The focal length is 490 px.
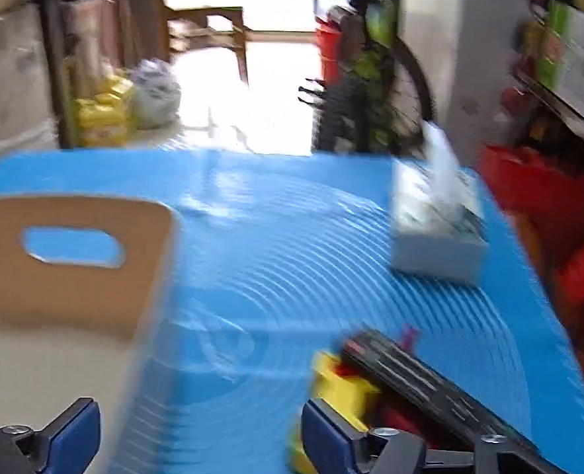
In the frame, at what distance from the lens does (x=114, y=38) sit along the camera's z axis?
1808 millimetres

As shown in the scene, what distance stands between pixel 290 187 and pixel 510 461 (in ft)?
1.675

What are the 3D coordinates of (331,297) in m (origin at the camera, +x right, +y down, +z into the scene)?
(0.035, 0.052, 0.428)

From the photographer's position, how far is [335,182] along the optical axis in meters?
0.595

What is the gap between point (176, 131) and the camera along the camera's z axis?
1835mm

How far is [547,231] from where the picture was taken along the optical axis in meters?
0.997

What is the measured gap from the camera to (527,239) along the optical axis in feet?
2.402

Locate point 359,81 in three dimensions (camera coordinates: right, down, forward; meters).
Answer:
(0.128, -0.282, 0.867)

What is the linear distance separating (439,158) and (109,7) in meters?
1.734

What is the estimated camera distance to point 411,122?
64.16 inches

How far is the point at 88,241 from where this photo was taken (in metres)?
0.479

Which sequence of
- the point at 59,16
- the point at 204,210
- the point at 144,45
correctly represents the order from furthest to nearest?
1. the point at 144,45
2. the point at 59,16
3. the point at 204,210

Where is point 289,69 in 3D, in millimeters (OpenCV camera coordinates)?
(8, -907, 2577)

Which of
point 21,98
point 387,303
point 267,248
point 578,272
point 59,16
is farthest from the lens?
point 59,16

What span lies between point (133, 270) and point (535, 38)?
120.3 centimetres

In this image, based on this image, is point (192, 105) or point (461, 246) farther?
point (192, 105)

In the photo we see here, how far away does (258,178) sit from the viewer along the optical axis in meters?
0.594

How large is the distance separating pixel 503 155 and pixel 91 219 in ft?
3.553

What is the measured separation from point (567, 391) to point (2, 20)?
48.56 inches

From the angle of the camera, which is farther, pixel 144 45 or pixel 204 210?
pixel 144 45

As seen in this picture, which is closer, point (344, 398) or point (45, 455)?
point (45, 455)

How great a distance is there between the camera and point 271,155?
647 millimetres

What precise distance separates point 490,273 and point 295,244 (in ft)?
0.654
